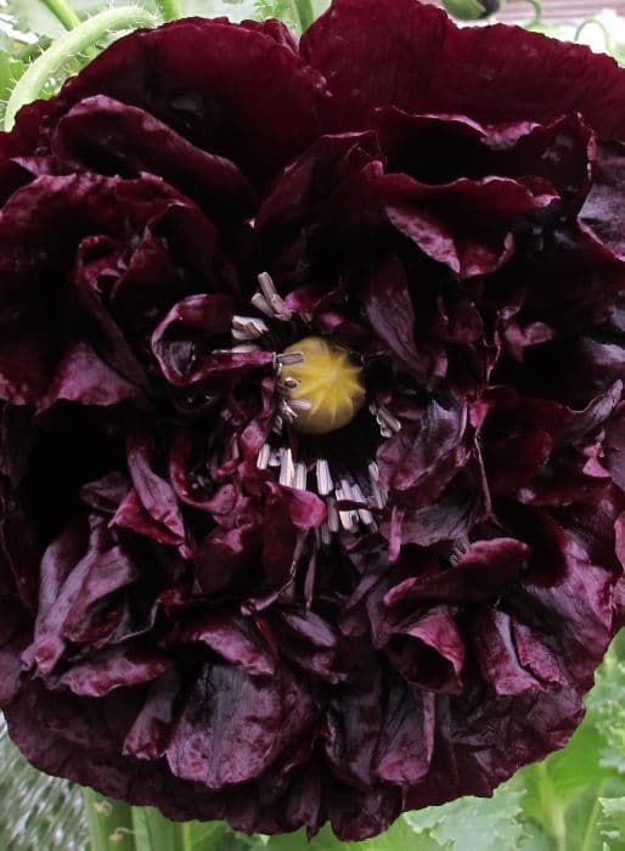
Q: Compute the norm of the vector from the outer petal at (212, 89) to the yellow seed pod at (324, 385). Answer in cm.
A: As the crow flies, the outer petal at (212, 89) to the yellow seed pod at (324, 385) is 6cm.
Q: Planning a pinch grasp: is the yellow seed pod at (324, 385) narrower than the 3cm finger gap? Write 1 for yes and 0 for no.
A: 1
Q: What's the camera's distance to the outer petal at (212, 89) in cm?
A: The depth of the outer petal at (212, 89) is 27cm.
